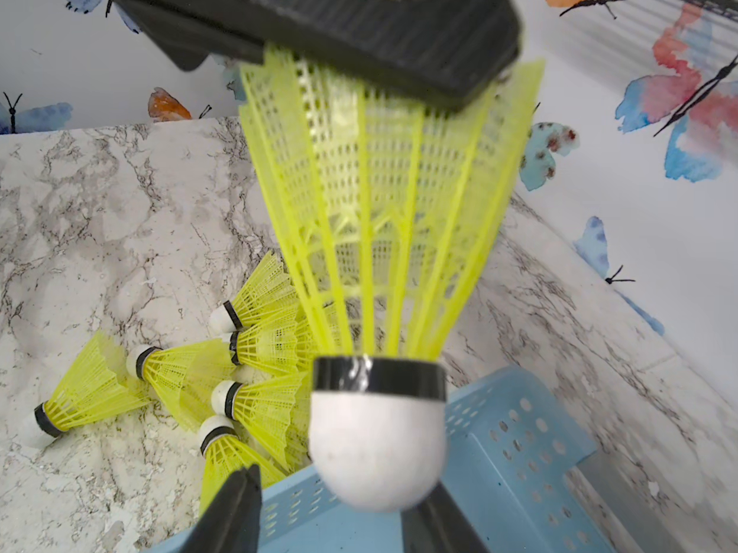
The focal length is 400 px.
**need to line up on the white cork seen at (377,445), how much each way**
0.009 m to the right, then 0.034 m up

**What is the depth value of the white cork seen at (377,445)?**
0.066 m

